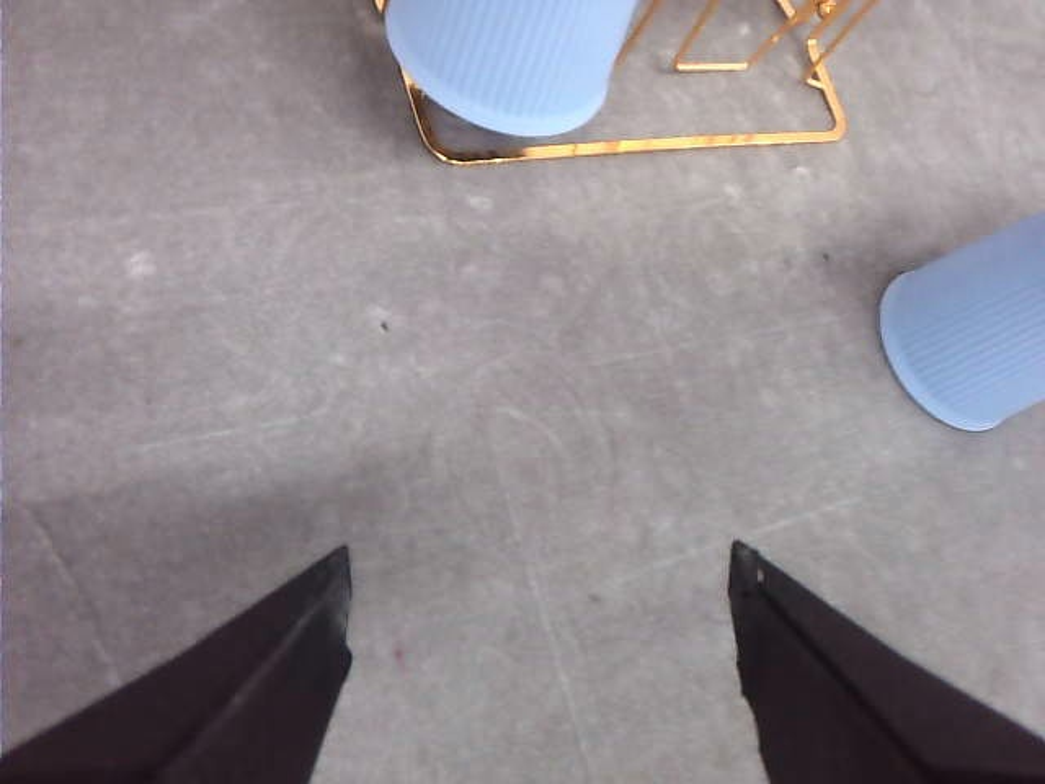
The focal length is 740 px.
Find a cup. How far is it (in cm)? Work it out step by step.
Pixel: (516, 66)
Edges: (404, 68), (611, 68)
Size in the image = 611 − 404 = 207 px
True size ≈ 7.3 cm
Distance from the camera = focal length × true size ÷ size in the image = 740 × 7.3 ÷ 207 = 26.1 cm
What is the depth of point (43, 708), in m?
0.20
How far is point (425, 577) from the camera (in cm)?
24.2
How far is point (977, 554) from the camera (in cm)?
32.6
